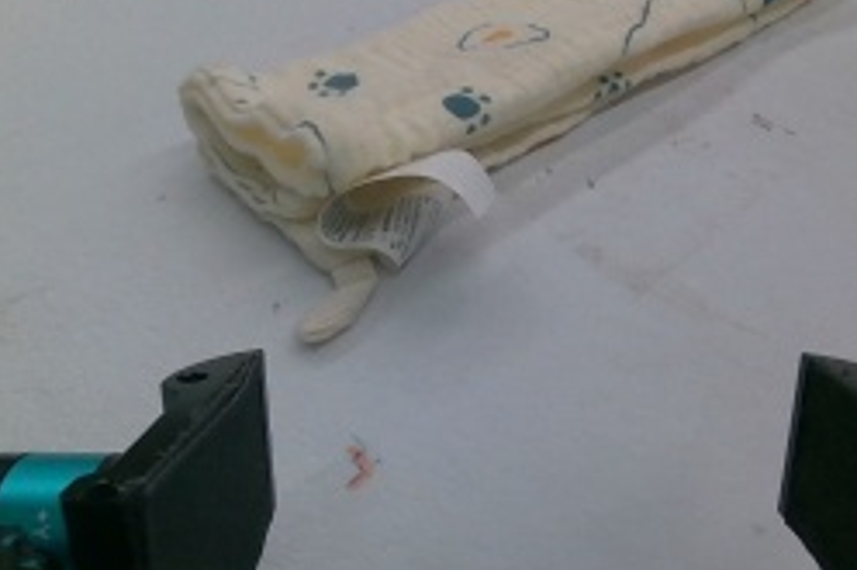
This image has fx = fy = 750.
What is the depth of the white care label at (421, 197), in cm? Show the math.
Physical size ≈ 4.1 cm
Opposite edges: (342, 247), (477, 163)
Size in pixels = √((477 - 342)² + (247 - 163)²) = 159 px
Depth = focal length · physical size / size in pixels = 750 · 4.1 / 159 = 19.3 cm
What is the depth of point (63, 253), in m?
0.206
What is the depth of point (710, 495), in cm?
16.7
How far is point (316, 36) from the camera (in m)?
0.286
